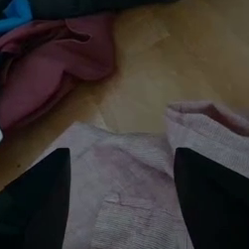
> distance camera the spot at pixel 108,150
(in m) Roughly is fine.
0.22 m.
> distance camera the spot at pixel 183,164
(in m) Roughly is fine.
0.10 m.
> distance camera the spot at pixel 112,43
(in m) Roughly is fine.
0.29 m.
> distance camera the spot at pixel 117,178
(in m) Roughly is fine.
0.21 m.
